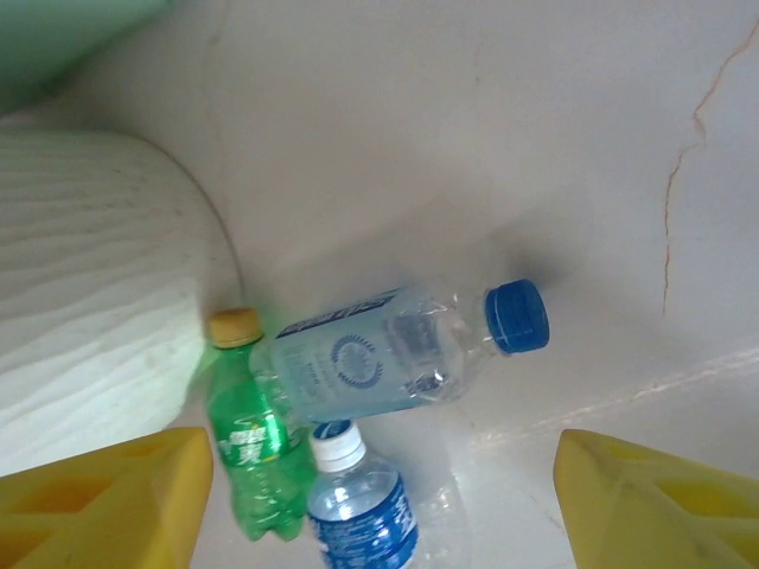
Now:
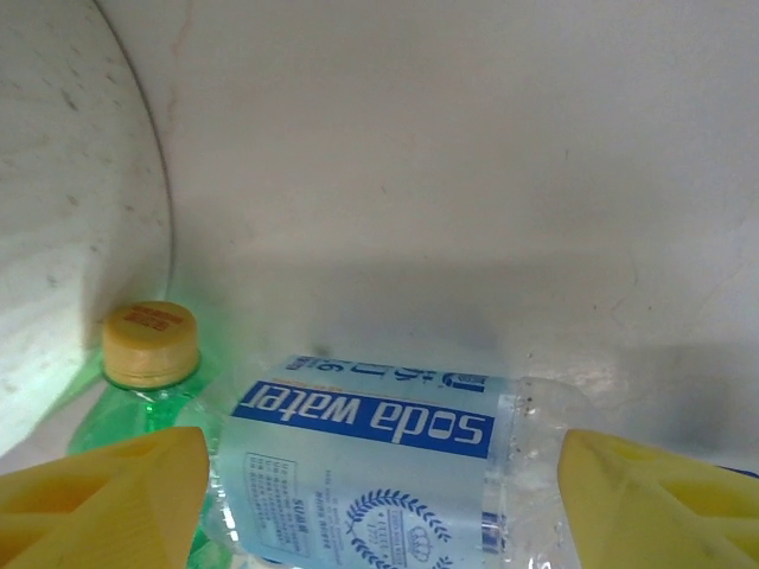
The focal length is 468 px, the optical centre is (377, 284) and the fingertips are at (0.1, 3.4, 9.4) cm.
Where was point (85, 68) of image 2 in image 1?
[181, 197]
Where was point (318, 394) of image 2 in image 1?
[316, 317]
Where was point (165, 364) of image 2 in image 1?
[243, 330]
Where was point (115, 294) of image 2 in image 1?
[214, 304]
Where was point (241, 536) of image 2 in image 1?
[293, 406]
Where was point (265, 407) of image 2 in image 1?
[291, 330]
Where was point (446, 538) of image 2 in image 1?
[374, 350]
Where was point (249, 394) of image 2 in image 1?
[285, 330]
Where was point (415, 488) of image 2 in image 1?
[355, 331]
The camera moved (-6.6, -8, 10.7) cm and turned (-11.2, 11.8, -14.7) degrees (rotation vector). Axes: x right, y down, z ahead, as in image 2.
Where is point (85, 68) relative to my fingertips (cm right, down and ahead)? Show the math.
Match in image 1: (181, 197)
Lens distortion: small
Without the rotation = (181, 197) rotated by (11.2, -11.8, 14.7) degrees = (84, 10)
Disparity in y = 10 - 68 = -58 px
Pixels from centre = 10 - 284 = -274 px
Depth = (focal length · move down - pixels from centre · move ahead) / disparity = (468 · (-8) - (-274) · 10.7) / (-58) = (-3744 - (-2931.8)) / (-58) = -812.2 / (-58) = 14.0 cm
Right of the camera ≈ -8.8 cm
Down from the camera ≈ -6.6 cm
From the fingertips = (right, down, depth) - fingertips = (-8.8, -6.6, 14.0) - (0.1, 3.4, 9.4) = (-8.9, -10.0, 4.6) cm
Would the fingertips close on that exact spot? no
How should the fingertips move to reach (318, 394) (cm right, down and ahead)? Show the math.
Match in image 1: (316, 317)
Lens distortion: small
Without the rotation = (316, 317) rotated by (11.2, -11.8, 14.7) degrees = (219, 195)
Disparity in y = 195 - 394 = -199 px
Pixels from centre = 195 - 284 = -89 px
Depth = (focal length · move down - pixels from centre · move ahead) / disparity = (468 · (-8) - (-89) · 10.7) / (-199) = (-3744 - (-952.3)) / (-199) = -2791.7 / (-199) = 14.0 cm
Right of the camera = (x - centre x) · depth / focal length = (318 - 377) · 14.0 / 468 = -1.8 cm
Down from the camera = (y - centre y) · depth / focal length = (394 - 284) · 14.0 / 468 = 3.3 cm
From the fingertips = (right, down, depth) - fingertips = (-1.8, 3.3, 14.0) - (0.1, 3.4, 9.4) = (-1.9, -0.1, 4.6) cm
Would the fingertips close on that exact spot? no
